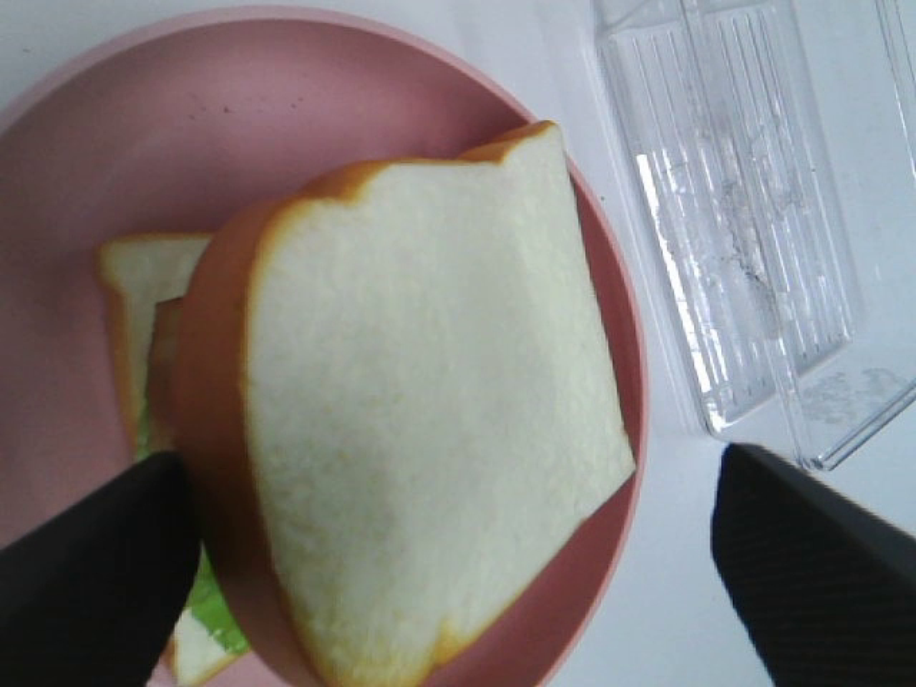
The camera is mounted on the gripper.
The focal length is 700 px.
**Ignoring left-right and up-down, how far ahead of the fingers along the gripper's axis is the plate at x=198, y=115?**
0.089 m

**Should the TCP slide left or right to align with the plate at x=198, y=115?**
left

